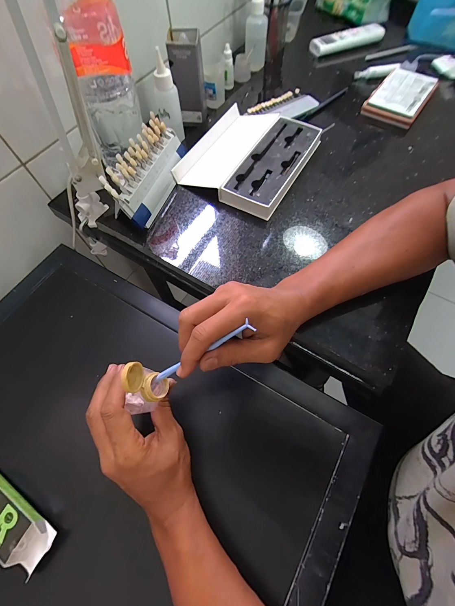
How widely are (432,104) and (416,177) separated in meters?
0.202

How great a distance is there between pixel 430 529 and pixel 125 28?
3.480 feet

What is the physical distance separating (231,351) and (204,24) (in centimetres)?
89.7

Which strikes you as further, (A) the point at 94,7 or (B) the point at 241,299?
(A) the point at 94,7

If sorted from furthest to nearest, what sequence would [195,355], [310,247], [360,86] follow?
[360,86] > [310,247] > [195,355]

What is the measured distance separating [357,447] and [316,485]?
6.9cm

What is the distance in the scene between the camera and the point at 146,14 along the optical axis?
1.893 feet

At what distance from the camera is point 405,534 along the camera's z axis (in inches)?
11.72

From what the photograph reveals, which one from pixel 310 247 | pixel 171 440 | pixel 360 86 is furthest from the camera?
pixel 360 86

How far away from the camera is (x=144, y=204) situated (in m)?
0.403

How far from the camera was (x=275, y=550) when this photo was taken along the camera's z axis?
29.8cm

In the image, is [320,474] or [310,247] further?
[310,247]

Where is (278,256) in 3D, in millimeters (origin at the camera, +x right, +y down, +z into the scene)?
(73, -66, 381)

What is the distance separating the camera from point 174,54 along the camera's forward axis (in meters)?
0.438

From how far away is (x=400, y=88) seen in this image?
497 mm

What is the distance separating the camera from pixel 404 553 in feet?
0.976

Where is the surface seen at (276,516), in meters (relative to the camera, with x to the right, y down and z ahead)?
(0.057, 0.250, 0.313)

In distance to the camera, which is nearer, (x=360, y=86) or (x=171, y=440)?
(x=171, y=440)

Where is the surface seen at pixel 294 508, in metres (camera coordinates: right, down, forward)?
(0.079, 0.244, 0.317)

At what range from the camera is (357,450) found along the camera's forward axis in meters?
0.334

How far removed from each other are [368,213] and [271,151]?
0.610 ft

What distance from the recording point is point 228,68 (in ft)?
1.836

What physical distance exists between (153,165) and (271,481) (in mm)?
472
